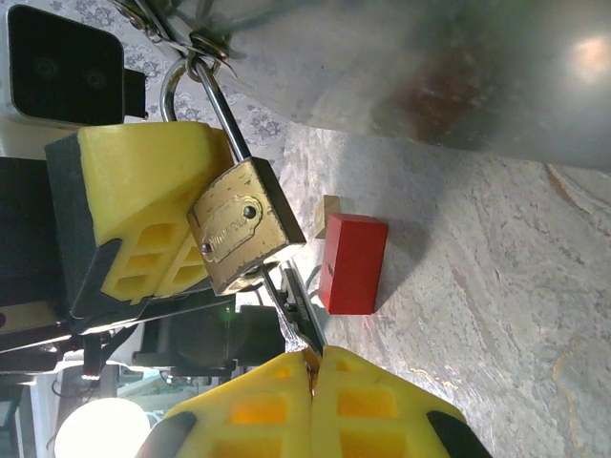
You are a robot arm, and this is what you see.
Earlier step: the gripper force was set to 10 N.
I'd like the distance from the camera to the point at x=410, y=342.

It's about 0.190 m away.

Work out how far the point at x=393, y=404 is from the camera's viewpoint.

Depth: 0.067 m.

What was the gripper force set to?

The gripper force was set to 10 N.

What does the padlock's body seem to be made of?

It seems to be made of brass or a brass-coloured metal.

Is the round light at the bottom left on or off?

The round light is on, glowing bright white.

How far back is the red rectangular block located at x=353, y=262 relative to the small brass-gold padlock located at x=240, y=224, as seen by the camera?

I'd say 0.133 m.

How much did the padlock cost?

The photo can't show what the padlock cost.

